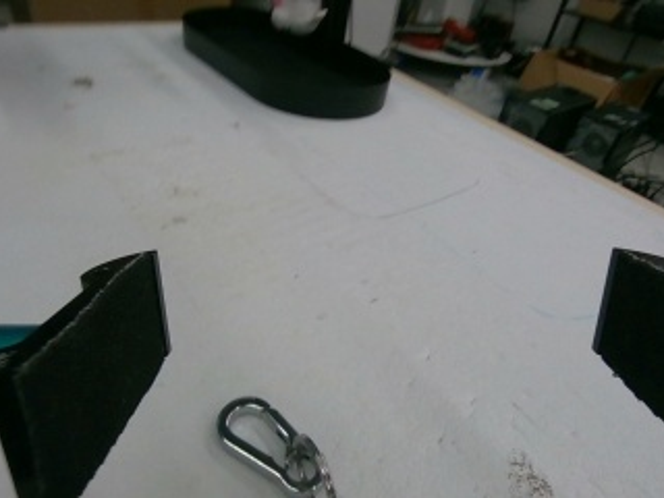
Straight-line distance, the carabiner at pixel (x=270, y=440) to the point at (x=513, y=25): 136.5 in.
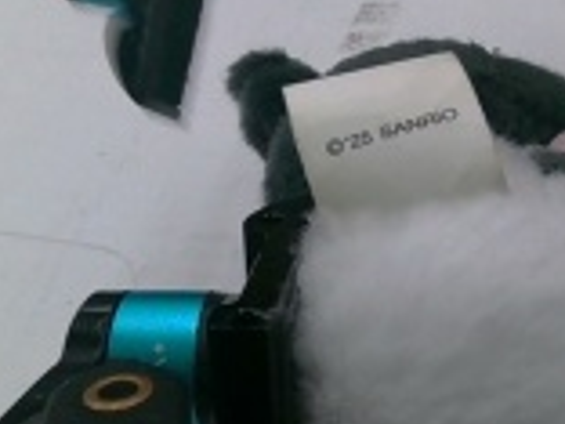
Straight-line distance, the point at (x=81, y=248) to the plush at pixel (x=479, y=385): 11.4 in.
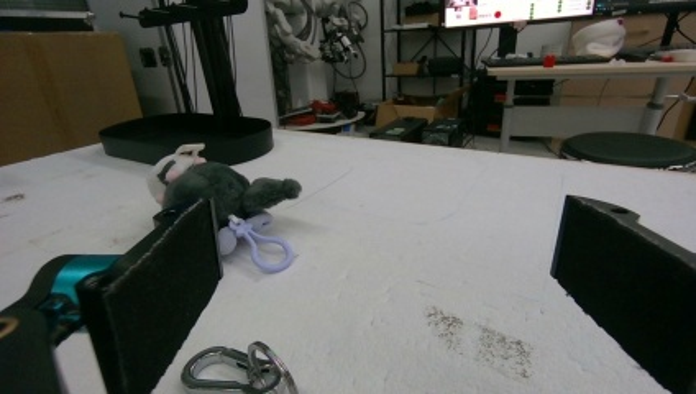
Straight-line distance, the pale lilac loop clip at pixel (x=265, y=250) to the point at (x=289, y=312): 2.8 in.
